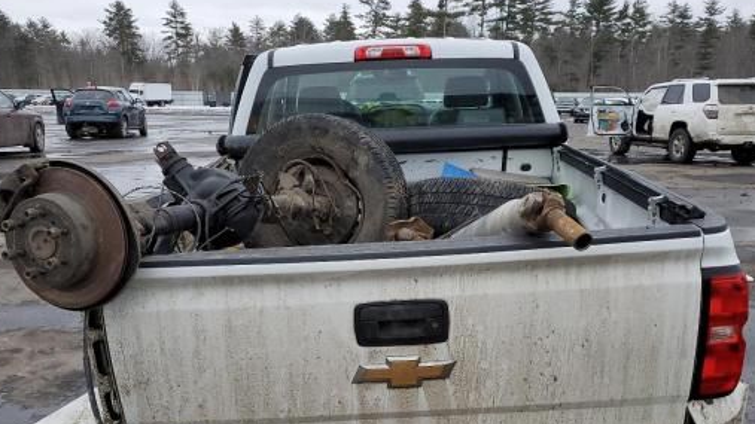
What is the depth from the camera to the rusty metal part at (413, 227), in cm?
332.0
